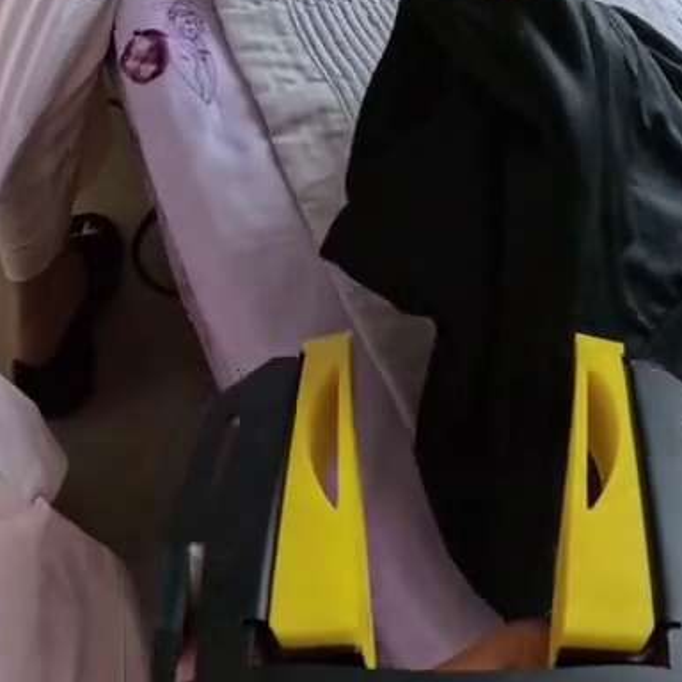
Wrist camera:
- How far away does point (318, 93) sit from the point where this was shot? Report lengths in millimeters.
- Roughly 266 mm from the viewpoint.
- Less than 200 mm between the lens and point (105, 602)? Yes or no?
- no
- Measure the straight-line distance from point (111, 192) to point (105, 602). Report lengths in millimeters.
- About 676 mm.
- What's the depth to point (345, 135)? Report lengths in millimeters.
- It's roughly 261 mm from the lens.
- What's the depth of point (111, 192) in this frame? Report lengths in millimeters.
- 774 mm.
